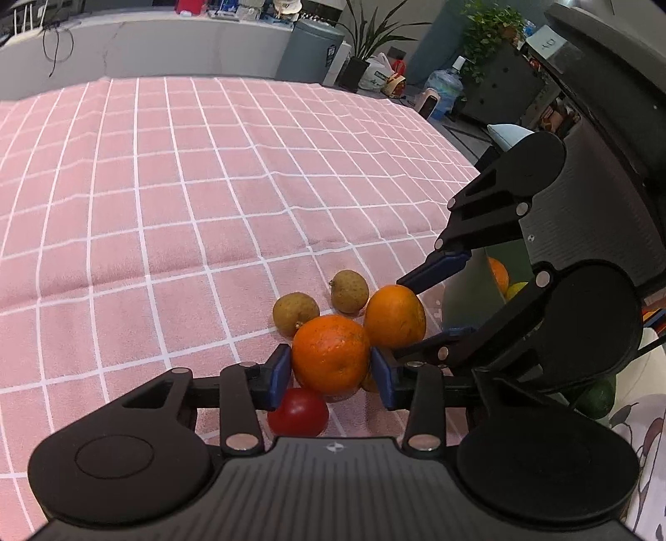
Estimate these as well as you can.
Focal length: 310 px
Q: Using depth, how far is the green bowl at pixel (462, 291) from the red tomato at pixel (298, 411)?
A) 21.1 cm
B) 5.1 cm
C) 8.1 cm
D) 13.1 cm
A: D) 13.1 cm
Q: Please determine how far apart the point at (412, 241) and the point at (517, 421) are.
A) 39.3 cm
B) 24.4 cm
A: B) 24.4 cm
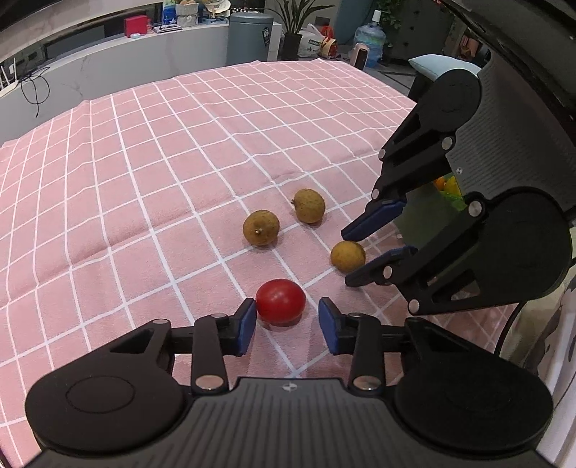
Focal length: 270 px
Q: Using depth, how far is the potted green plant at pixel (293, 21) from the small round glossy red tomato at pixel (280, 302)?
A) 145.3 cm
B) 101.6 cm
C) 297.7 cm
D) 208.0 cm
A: D) 208.0 cm
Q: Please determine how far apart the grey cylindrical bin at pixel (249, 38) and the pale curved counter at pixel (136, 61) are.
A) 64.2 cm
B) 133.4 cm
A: A) 64.2 cm
